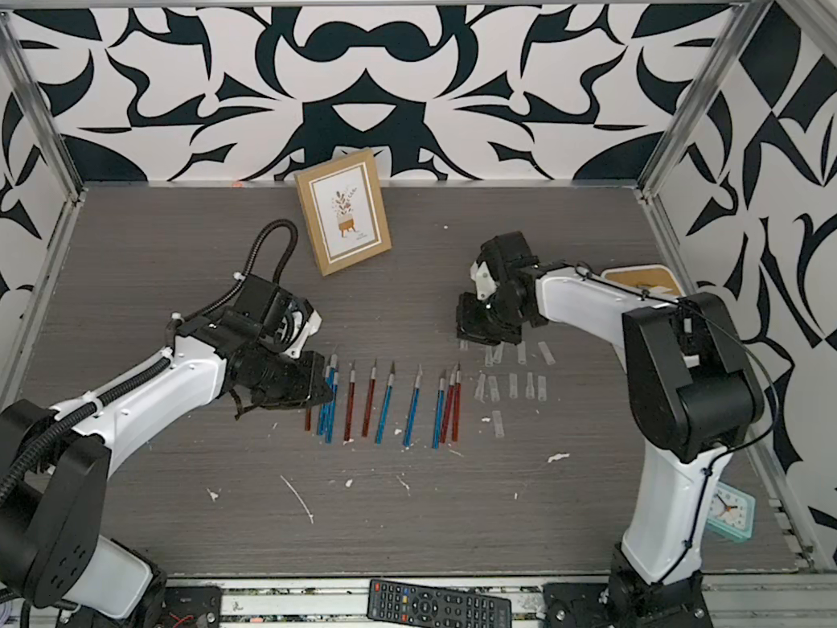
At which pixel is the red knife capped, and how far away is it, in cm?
(366, 420), 92.2 cm
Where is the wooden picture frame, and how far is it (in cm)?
(342, 203), 106.2 cm
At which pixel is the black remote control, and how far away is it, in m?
(395, 601), 0.761 m
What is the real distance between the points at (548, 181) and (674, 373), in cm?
79.9
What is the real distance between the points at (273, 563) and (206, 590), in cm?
9.1
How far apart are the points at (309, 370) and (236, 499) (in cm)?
23.8
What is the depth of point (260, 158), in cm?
122.6
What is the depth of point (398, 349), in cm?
99.9
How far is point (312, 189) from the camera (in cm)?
102.1
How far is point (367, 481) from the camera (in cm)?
86.9
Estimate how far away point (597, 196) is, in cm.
123.0
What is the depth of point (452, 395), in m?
0.95
